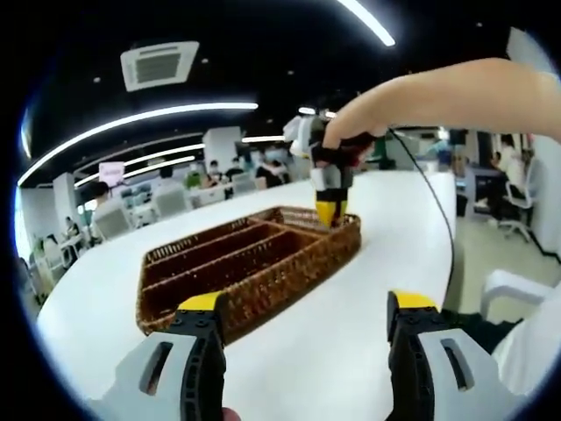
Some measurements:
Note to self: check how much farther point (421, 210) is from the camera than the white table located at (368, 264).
Around 17.3 cm, I think.
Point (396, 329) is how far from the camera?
Close to 7.4 cm.
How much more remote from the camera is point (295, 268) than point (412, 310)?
Point (295, 268) sits 13.0 cm further back.
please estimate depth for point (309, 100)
Depth: 347.5 cm.
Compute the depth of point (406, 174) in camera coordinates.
It's about 121.9 cm away.
